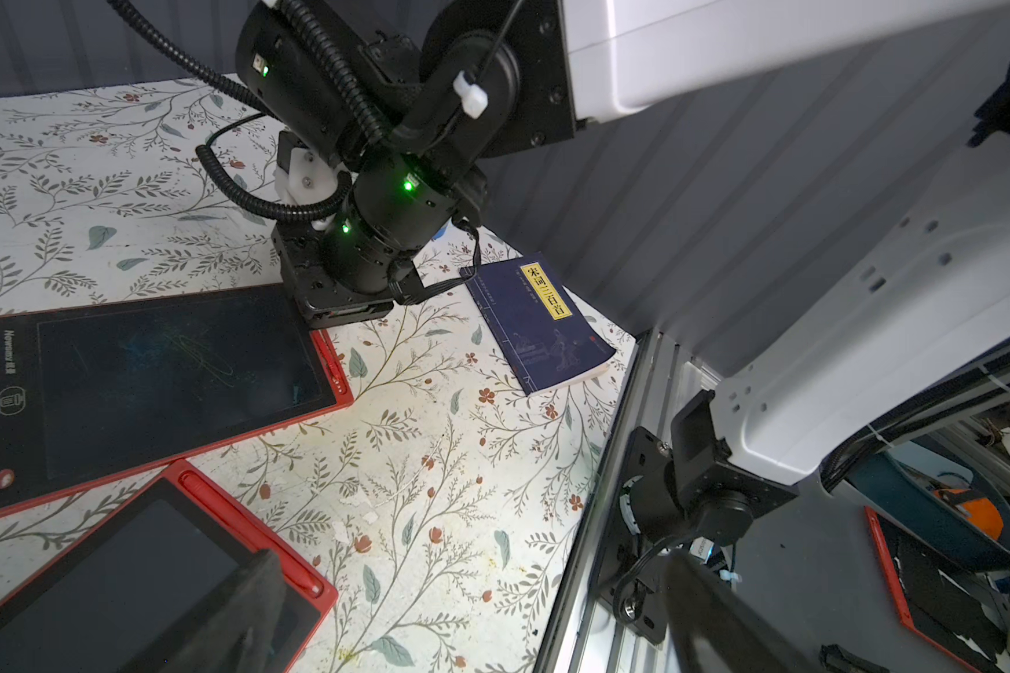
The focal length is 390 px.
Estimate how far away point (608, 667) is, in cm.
30.5
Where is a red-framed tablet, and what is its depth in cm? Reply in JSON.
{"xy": [123, 387], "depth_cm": 28.7}
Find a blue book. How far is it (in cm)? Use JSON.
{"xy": [556, 351], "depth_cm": 46.9}
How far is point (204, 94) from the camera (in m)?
0.522
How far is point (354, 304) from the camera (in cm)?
26.9
